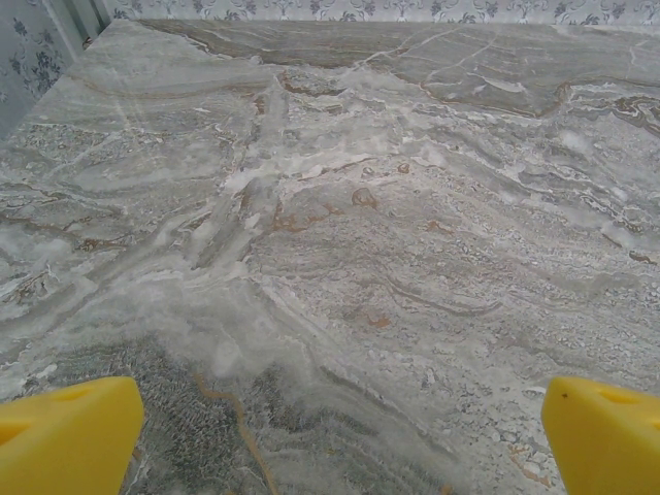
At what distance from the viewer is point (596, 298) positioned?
18.1 cm

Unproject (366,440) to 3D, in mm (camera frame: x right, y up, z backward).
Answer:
(11, -70, -146)

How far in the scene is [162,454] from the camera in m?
0.14

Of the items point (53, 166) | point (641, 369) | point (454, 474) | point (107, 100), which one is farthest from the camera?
point (107, 100)

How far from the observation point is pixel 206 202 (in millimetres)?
223

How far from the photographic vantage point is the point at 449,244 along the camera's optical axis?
201 millimetres

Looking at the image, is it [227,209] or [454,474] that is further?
[227,209]

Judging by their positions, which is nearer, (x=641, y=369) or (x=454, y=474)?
(x=454, y=474)

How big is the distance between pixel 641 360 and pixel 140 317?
8.38 inches

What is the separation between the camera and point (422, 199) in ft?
0.73

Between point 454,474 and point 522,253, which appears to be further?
point 522,253

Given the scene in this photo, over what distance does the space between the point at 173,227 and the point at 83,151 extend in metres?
0.10

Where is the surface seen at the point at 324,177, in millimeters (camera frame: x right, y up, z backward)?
(-6, 40, -233)

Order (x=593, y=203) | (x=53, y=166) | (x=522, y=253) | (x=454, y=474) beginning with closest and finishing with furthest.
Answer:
1. (x=454, y=474)
2. (x=522, y=253)
3. (x=593, y=203)
4. (x=53, y=166)

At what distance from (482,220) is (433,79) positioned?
13.9 cm

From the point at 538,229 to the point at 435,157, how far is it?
0.07 metres

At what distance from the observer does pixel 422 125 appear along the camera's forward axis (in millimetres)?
263

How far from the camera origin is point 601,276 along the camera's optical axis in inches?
7.42

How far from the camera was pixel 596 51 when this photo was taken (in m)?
0.32

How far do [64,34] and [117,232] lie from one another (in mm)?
291

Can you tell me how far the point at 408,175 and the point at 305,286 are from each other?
0.09 meters

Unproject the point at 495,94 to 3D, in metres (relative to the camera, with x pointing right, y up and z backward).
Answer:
(0.114, 0.109, -0.285)

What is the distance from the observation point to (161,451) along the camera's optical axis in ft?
0.48
